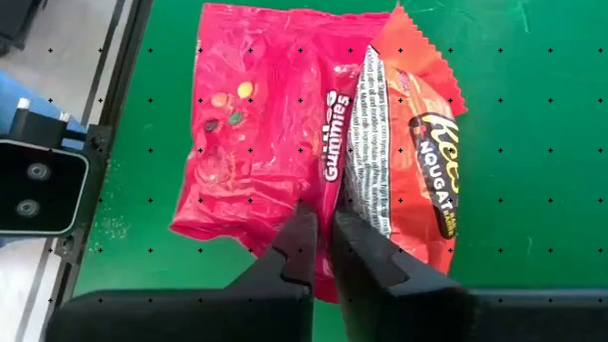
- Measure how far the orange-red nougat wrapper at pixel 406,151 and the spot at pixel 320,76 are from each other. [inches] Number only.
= 1.5
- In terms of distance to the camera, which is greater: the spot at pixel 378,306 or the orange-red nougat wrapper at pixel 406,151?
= orange-red nougat wrapper at pixel 406,151
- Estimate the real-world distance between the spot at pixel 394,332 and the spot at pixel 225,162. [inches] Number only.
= 3.1
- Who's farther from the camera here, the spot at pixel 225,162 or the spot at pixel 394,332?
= spot at pixel 225,162
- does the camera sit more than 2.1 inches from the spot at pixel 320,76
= Yes
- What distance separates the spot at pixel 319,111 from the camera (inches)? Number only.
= 4.2
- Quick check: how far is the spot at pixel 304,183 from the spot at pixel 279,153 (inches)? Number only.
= 0.5
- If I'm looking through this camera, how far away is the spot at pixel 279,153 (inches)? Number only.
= 4.3
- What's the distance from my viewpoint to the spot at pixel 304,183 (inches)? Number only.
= 4.2
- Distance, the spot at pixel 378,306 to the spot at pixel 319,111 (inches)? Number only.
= 2.5
